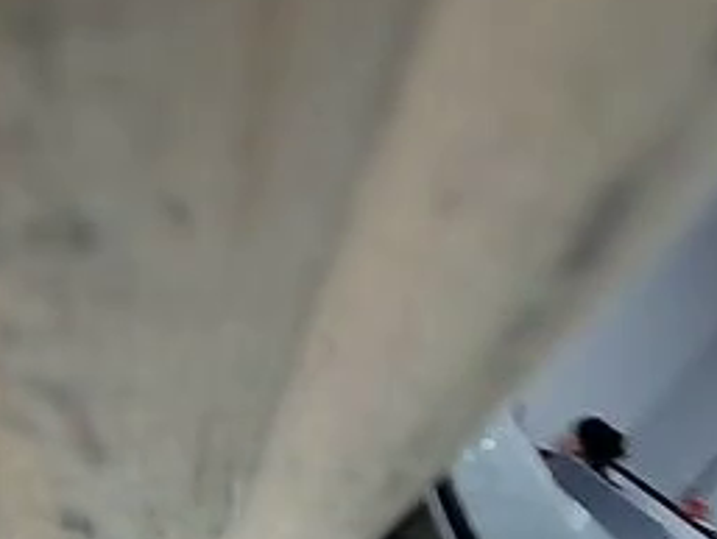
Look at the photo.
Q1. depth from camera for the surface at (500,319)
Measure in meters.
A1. About 0.051 meters from the camera.

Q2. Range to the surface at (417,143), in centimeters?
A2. Roughly 4.1 centimeters from the viewpoint.

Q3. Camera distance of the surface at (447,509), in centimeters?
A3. Roughly 6.5 centimeters from the viewpoint.

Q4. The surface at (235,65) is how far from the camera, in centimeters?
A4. 3.6 centimeters or so.

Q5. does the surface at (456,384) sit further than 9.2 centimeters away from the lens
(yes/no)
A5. No.

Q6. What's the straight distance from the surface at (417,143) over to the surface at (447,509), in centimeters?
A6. About 3.4 centimeters apart.

